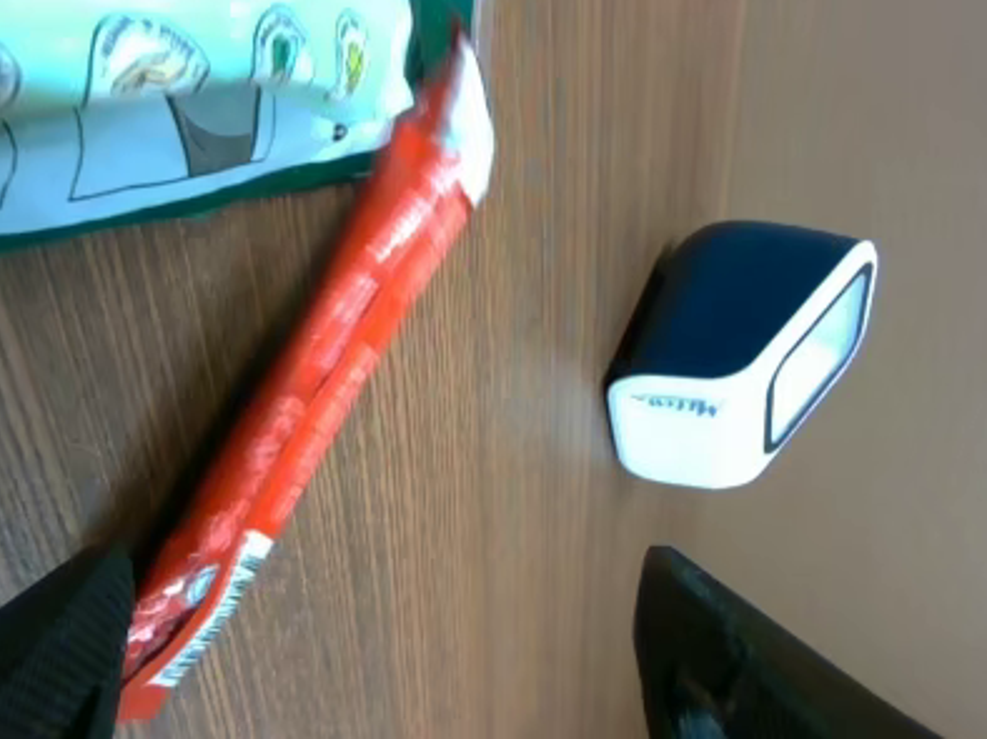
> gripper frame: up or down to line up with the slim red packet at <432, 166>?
up
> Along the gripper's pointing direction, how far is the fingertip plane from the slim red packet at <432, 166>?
9.8 centimetres
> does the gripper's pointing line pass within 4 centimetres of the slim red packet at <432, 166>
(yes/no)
yes
